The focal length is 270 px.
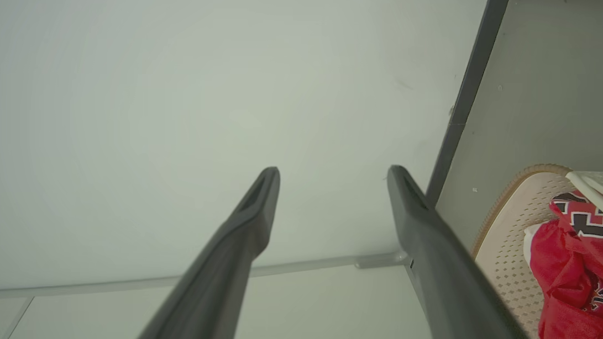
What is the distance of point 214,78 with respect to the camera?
1.717 feet

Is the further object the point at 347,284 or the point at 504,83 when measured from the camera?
the point at 347,284

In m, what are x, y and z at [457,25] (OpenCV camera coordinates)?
(0.316, -0.292, 0.520)

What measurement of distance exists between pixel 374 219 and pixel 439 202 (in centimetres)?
21.3

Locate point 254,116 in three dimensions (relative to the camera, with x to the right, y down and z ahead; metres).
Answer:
(-0.098, -0.114, 0.586)

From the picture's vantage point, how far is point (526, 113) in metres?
0.447

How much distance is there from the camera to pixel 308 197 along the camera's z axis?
2.516ft

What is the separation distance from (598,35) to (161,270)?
112.0cm

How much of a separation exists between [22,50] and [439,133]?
85.8cm

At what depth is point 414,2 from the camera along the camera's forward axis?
1.582ft

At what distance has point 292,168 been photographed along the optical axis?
692 millimetres

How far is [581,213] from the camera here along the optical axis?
0.258 meters

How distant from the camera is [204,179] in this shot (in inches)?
26.66

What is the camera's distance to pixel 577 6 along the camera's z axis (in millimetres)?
343

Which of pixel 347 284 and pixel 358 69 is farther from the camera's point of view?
pixel 347 284

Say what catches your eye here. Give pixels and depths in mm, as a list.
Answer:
- basket (498, 211): 392 mm
- clothing (573, 277): 299 mm

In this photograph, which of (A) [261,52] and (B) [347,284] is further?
(B) [347,284]

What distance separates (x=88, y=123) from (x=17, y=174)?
8.51 inches
